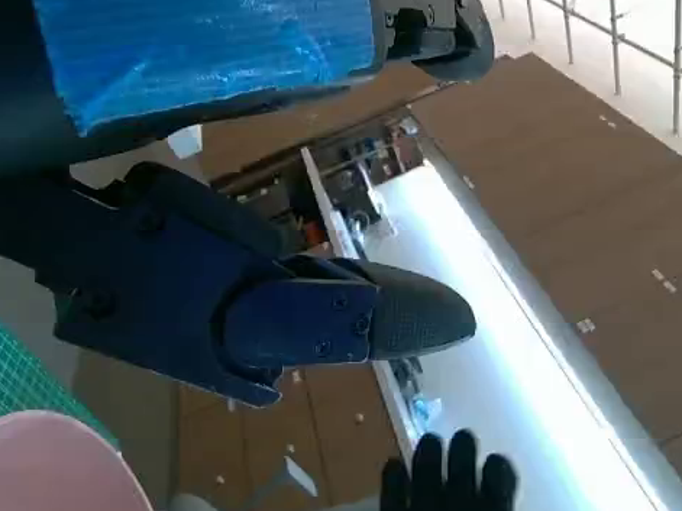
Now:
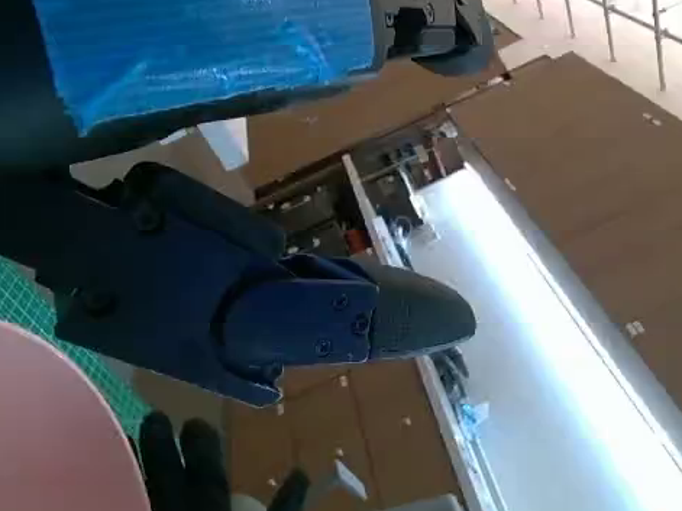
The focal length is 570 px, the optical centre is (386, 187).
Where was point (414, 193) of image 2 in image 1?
[373, 188]
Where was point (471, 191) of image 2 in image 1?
[429, 188]
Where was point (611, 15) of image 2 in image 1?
[571, 18]
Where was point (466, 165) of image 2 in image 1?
[426, 162]
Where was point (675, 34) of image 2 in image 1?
[631, 39]
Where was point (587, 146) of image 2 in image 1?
[544, 146]
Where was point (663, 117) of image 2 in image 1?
[619, 121]
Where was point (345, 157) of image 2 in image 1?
[303, 150]
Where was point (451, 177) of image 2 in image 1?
[409, 173]
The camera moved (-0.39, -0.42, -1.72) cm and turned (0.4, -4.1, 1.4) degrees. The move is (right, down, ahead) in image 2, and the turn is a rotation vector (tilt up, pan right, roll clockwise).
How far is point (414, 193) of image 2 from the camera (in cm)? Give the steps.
Match in image 1: (373, 188)
Lens distortion: small
With the camera's turn undone = (373, 188) rotated by (-0.4, 4.1, -1.4) degrees = (414, 192)
Parallax in y = 192 − 193 = -1 px, too small to triangulate
Depth by eye ≈ 342.7 cm
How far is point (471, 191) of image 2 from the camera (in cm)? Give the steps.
Match in image 1: (429, 188)
Lens distortion: small
With the camera's turn undone = (429, 188) rotated by (-0.4, 4.1, -1.4) degrees = (470, 190)
Parallax in x = 470 − 471 = -1 px, too small to triangulate
Depth by eye ≈ 329.6 cm
